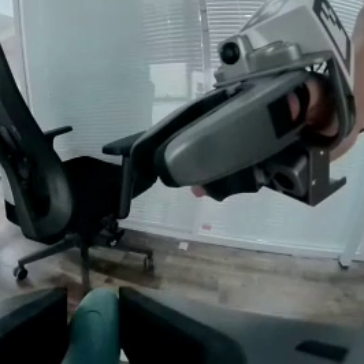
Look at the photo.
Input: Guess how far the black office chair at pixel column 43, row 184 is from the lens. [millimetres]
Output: Around 525mm.
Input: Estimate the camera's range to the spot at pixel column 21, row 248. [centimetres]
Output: Around 88.5cm.
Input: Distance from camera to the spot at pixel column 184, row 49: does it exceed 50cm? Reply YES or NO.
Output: YES.
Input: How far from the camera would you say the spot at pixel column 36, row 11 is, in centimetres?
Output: Around 85.0cm.
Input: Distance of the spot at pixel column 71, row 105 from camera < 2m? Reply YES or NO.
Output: YES.
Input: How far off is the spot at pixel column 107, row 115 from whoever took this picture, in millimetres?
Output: Around 1076mm.
